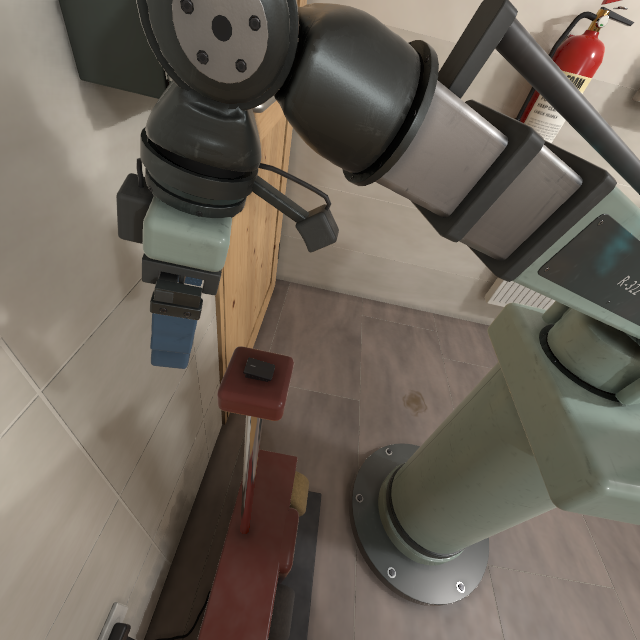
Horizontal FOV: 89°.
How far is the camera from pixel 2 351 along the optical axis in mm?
252

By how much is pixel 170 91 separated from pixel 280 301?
163.6cm

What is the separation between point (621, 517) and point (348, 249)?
149.2cm

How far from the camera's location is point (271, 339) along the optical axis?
1.584 meters

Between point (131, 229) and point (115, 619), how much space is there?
2.394ft

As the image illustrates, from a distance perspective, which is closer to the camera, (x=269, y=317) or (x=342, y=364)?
(x=342, y=364)

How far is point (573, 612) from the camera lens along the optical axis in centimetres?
101.3

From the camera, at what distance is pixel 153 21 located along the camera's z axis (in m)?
0.133

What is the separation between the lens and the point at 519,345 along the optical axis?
1.832 feet

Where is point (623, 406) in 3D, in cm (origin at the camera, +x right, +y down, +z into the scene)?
(44.4, 12.6, 46.9)

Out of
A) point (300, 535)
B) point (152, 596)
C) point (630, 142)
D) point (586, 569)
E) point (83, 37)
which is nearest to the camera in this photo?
point (83, 37)

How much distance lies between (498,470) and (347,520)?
0.645 metres

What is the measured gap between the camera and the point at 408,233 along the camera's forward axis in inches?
64.60

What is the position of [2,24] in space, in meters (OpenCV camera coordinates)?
(-0.201, -0.187, 0.203)

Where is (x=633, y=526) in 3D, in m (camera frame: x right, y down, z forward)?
(1.219, 0.803, 1.249)

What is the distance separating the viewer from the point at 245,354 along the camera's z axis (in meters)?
0.354

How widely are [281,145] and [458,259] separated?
107.2 centimetres

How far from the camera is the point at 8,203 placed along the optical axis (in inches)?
9.11

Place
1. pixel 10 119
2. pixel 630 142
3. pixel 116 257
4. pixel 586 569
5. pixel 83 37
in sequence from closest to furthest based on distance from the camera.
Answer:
pixel 10 119 < pixel 83 37 < pixel 116 257 < pixel 586 569 < pixel 630 142

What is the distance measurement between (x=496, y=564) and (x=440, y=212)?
1322 mm

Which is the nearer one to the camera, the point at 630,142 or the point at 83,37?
the point at 83,37

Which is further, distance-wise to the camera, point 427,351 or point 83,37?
point 427,351

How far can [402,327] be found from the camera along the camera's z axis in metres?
1.828
